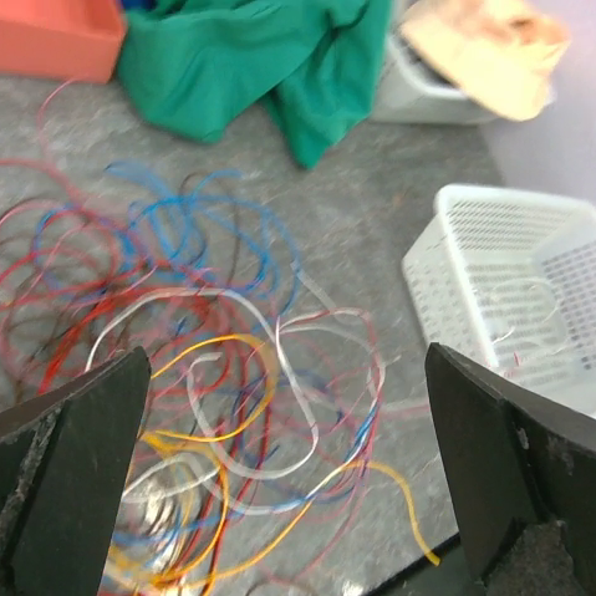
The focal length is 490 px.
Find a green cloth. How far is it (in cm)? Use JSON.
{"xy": [200, 57], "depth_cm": 44.0}
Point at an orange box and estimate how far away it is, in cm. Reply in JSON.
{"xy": [62, 39], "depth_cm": 38.8}
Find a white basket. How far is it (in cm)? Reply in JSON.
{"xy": [518, 278], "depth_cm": 67.7}
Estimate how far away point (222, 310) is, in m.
0.428
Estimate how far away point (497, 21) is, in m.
0.598
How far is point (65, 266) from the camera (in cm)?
37.4
